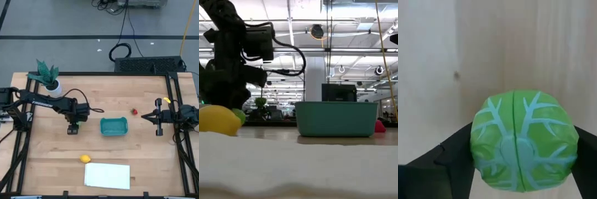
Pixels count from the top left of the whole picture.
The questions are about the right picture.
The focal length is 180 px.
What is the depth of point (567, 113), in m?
0.12
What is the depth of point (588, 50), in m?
0.11
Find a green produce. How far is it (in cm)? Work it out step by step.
Location: (522, 140)
Edge pixels: (469, 141), (578, 141)
Apparent span = 578 - 469 = 109 px
Actual span ≈ 4.8 cm
Depth = focal length · actual span / apparent span = 180 · 4.8 / 109 = 7.9 cm
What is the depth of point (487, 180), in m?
0.08
